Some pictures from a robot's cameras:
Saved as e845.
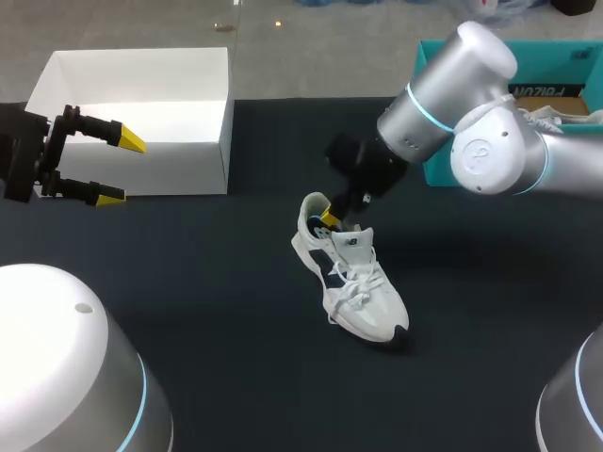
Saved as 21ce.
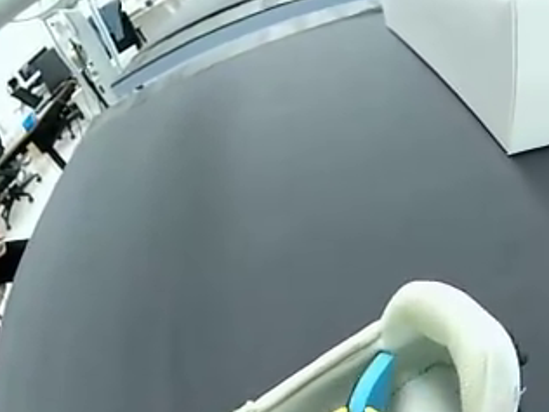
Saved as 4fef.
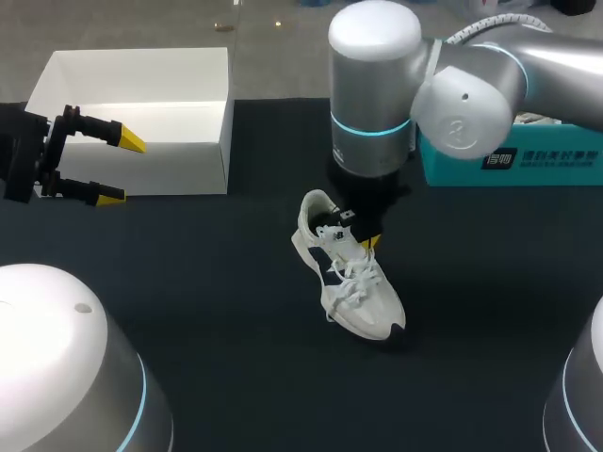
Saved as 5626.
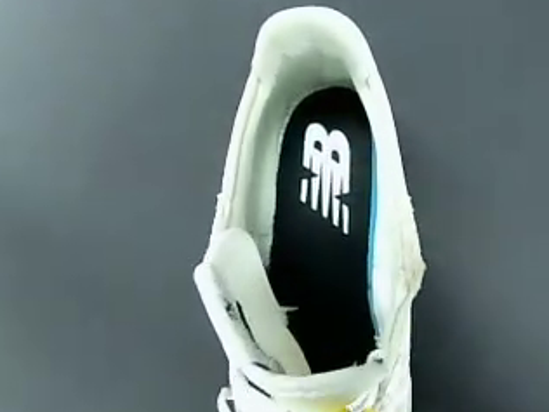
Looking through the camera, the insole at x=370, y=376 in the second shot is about 0.107 metres away.
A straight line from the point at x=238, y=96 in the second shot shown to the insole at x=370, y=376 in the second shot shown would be 0.471 metres long.
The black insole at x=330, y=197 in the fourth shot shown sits 0.194 metres from the camera.
